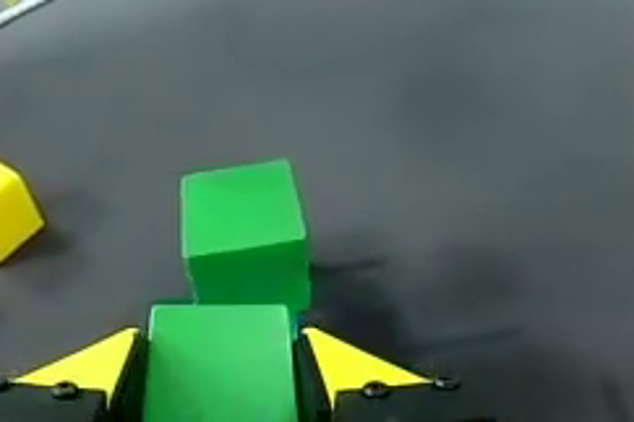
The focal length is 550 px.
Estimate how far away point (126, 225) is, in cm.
22.3
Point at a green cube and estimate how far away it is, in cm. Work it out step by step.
Location: (243, 222)
Edge pixels: (183, 245), (305, 238)
Apparent size = √((305 - 183)² + (245 - 238)²) = 122 px
Physical size ≈ 2.9 cm
Distance from the camera = focal length · physical size / apparent size = 550 · 2.9 / 122 = 13.1 cm
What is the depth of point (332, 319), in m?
0.173
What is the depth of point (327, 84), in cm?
28.8
